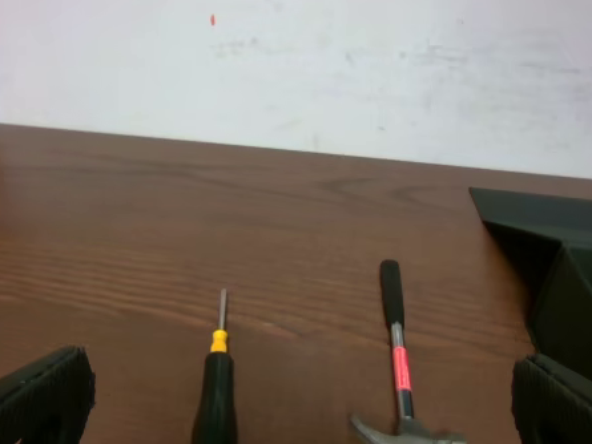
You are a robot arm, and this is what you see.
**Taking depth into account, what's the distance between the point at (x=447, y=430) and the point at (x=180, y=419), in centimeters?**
They're about 16.6 cm apart.

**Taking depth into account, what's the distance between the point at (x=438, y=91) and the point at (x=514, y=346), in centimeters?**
They're about 34.5 cm apart.

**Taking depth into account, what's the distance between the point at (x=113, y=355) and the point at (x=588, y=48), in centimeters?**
They're about 59.1 cm apart.

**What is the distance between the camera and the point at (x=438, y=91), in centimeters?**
About 54.8 cm.

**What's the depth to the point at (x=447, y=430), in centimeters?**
That's 26.6 cm.

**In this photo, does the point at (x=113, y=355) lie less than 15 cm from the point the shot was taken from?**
No.

